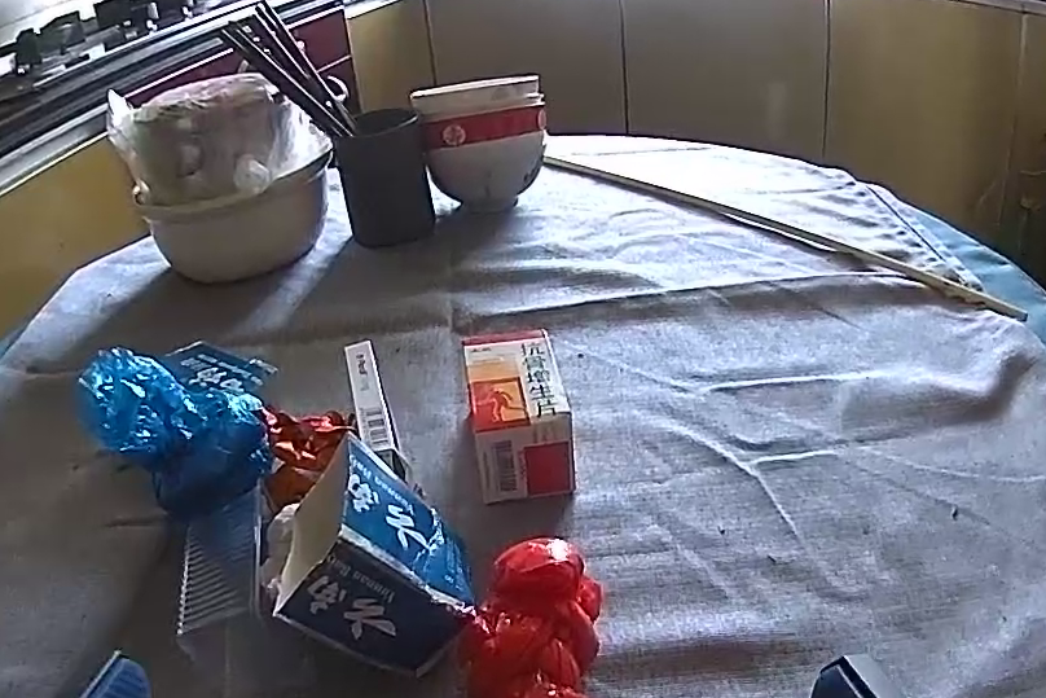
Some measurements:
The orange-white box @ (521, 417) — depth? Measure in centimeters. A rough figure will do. That's 37 cm.
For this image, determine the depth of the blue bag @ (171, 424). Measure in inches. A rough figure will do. It's 14 in away.
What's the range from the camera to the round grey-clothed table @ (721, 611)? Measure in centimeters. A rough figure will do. Maybe 32 cm.
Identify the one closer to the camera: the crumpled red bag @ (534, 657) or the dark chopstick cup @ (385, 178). Should be the crumpled red bag.
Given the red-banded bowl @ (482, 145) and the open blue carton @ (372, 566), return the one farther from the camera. Looks like the red-banded bowl.
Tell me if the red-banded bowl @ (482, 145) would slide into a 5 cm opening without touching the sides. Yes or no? No.
